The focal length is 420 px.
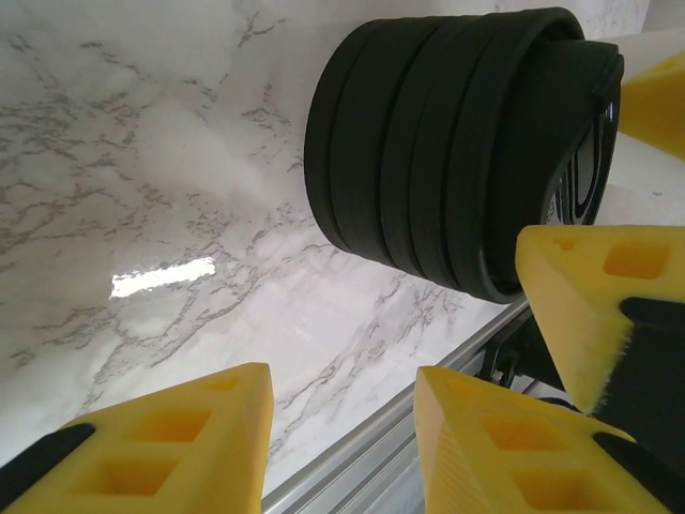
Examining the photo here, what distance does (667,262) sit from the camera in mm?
75

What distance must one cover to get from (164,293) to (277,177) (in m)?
0.05

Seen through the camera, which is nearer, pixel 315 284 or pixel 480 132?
pixel 480 132

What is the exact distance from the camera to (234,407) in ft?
0.23

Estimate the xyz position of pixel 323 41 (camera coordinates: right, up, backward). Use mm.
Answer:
(-5, 66, -129)

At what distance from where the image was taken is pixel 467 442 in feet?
0.20

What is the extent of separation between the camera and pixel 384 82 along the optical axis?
0.385ft

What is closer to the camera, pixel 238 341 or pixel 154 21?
pixel 154 21

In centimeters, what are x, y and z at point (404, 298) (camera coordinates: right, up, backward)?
(3.3, -2.3, -22.0)

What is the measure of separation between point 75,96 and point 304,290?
94mm

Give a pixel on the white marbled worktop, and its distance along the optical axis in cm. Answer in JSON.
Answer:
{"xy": [162, 160], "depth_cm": 10.0}

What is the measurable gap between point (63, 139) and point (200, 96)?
0.108ft

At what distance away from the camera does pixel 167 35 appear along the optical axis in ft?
0.30

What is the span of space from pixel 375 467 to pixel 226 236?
20.0cm

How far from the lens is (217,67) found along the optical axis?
0.10 metres

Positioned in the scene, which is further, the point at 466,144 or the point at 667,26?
the point at 667,26

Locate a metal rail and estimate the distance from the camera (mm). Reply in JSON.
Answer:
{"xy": [353, 466], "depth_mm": 232}

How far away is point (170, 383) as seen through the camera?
0.12 m

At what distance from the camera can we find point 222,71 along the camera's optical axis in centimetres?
10.6
